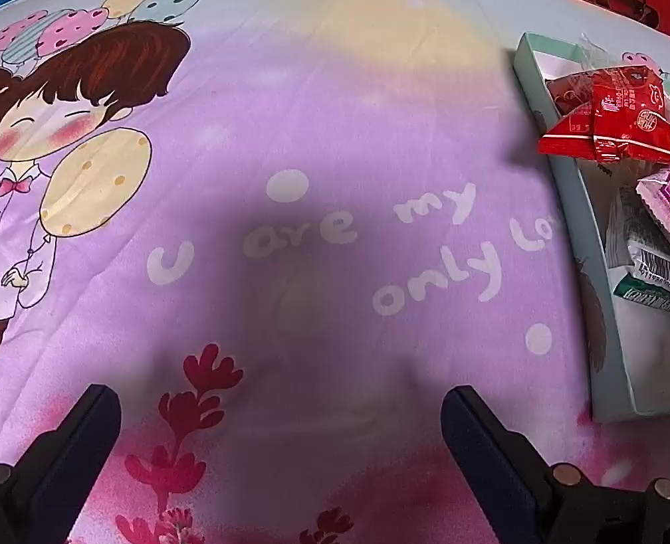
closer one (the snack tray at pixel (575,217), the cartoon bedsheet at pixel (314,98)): the snack tray
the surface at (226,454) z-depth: 138 millimeters
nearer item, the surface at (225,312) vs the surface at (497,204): the surface at (225,312)
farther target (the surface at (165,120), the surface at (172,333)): the surface at (165,120)
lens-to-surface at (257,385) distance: 149 millimeters
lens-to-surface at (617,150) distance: 138 millimeters
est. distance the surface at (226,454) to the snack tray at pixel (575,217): 189 millimeters
